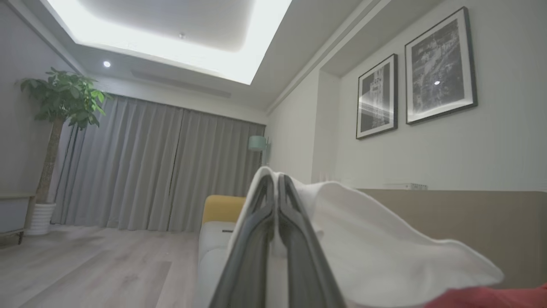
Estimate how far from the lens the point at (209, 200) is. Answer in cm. Roughly 286.4 cm
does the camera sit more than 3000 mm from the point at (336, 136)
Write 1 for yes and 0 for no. 0
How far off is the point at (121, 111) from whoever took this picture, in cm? Roughly 334.3 cm
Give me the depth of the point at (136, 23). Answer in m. Roughly 2.386 m
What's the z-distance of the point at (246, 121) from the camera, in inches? Roughly 157.7 in
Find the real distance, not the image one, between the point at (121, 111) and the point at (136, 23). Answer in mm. Roughly 1522 mm
